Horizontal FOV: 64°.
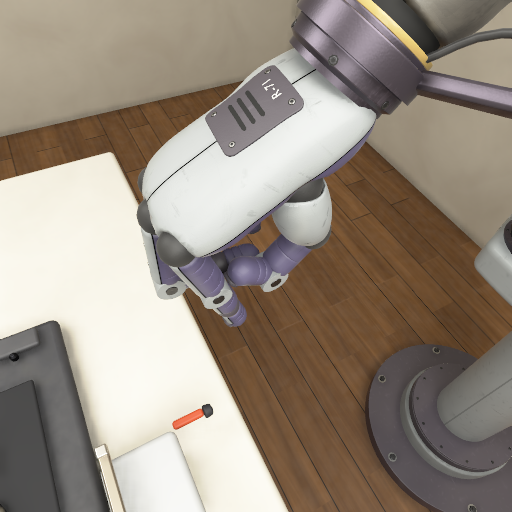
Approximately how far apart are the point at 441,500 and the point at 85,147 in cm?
214.6

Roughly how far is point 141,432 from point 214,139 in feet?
1.790

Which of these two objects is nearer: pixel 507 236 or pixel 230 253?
pixel 230 253

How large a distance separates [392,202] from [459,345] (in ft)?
2.498

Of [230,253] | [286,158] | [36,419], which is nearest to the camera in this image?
[286,158]

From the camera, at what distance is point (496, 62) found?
1489mm

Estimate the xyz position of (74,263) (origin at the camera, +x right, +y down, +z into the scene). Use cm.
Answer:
(-34.9, 1.4, 78.2)

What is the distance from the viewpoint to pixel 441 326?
1.582 meters

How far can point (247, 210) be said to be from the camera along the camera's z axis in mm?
175

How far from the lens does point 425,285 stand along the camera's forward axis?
1697 mm

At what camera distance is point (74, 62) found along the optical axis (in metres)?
2.065

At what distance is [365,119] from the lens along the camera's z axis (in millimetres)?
173

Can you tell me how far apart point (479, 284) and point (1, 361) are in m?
1.722

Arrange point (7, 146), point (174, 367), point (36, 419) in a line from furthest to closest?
point (7, 146)
point (174, 367)
point (36, 419)

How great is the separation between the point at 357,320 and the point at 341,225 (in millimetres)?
495

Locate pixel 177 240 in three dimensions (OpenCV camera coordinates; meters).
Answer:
(-0.035, -0.007, 0.181)

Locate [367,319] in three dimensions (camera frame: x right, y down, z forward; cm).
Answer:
(43.5, 24.8, 158.5)

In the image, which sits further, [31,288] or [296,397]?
[296,397]

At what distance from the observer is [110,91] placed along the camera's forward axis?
2259 mm

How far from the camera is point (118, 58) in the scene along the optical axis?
7.061 feet

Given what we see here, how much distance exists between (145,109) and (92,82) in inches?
12.22

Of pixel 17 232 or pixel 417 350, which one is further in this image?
pixel 417 350

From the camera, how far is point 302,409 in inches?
53.62
